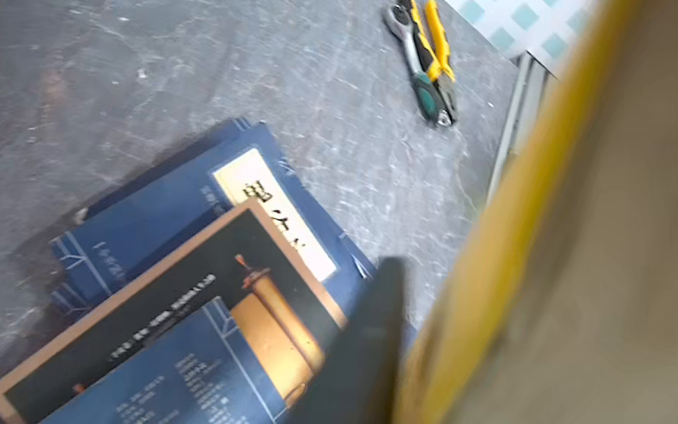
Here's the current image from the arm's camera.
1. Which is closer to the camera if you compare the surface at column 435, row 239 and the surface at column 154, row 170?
The surface at column 154, row 170.
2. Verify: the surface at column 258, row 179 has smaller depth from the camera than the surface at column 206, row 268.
No.
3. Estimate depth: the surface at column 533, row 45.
0.623m.
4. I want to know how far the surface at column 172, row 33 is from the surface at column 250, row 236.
0.183m.
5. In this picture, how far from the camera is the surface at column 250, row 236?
0.339m.
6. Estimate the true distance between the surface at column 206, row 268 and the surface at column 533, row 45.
0.502m.
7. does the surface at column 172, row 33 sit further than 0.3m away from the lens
Yes.
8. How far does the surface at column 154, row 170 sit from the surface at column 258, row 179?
0.071m.
